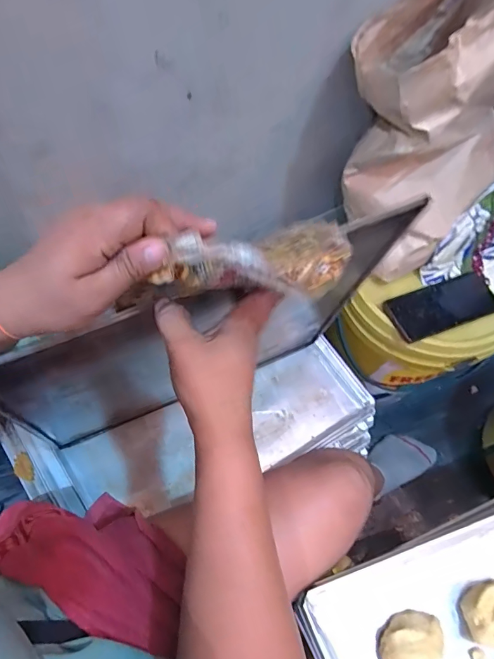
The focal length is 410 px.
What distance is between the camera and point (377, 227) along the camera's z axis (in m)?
0.480

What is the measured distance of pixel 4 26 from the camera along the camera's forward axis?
338 millimetres

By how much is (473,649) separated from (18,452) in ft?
2.124

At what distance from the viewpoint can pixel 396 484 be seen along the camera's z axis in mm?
796

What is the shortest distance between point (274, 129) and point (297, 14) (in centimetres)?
11.2

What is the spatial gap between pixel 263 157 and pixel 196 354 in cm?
39.7

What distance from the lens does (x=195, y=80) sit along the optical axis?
0.468 m

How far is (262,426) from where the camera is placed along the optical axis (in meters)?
0.648

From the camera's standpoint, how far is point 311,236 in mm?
315

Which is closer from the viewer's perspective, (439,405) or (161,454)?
(161,454)

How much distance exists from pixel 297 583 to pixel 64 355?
0.314 metres

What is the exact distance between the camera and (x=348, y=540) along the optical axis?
1.333 ft

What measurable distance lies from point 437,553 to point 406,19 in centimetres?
56.6

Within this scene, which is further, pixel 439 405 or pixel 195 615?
pixel 439 405

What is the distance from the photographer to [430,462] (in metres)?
0.850

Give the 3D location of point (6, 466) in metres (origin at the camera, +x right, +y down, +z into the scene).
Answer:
(-0.515, 0.296, 0.767)

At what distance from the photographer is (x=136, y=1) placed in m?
0.367

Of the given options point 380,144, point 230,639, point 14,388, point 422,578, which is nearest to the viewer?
point 230,639

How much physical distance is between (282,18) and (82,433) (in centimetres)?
52.0

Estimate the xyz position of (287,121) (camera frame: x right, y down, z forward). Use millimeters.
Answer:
(39, -231, 580)

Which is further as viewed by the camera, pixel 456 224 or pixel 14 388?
pixel 456 224

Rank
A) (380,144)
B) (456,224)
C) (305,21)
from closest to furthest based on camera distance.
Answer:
(305,21) < (380,144) < (456,224)

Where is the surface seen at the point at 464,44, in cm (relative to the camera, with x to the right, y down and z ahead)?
(19.2, -24.6, 48.8)
